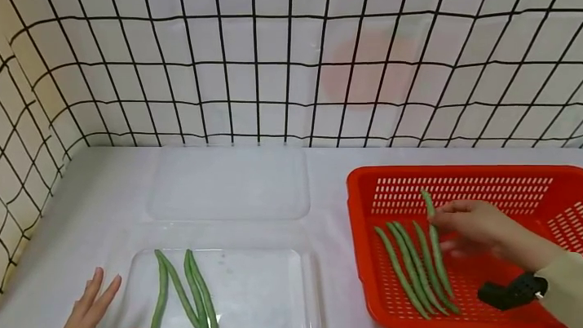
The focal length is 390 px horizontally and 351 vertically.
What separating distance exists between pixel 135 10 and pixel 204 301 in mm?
483

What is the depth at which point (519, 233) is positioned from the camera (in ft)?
1.534

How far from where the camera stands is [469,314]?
21.82 inches

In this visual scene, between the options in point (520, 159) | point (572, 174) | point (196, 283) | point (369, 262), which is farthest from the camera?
point (520, 159)

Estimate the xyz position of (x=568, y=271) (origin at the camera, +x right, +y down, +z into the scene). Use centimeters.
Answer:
(25.6, 11.3, 39.9)

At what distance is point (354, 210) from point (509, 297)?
20.1 cm

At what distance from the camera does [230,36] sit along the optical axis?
619mm

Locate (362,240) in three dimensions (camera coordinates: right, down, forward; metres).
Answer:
(0.090, 0.110, 0.518)

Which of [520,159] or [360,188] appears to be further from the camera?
[520,159]

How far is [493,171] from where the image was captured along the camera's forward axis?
2.088ft

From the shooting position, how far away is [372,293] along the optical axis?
1.532 feet

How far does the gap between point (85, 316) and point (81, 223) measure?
0.809 feet

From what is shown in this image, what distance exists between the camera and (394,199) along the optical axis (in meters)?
0.655

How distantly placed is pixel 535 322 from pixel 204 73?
0.590 meters

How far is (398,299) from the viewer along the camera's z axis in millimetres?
572

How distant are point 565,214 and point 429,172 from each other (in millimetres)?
205

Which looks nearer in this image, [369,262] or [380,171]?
[369,262]

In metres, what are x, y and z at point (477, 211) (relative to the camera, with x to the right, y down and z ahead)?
(0.224, 0.065, 0.511)

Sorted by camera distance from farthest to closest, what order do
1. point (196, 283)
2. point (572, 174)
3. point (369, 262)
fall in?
1. point (572, 174)
2. point (196, 283)
3. point (369, 262)

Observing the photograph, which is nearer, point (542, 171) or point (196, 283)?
point (196, 283)

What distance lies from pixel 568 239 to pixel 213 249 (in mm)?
524

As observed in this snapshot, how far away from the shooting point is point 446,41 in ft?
2.045

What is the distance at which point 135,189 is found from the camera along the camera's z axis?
2.283 feet
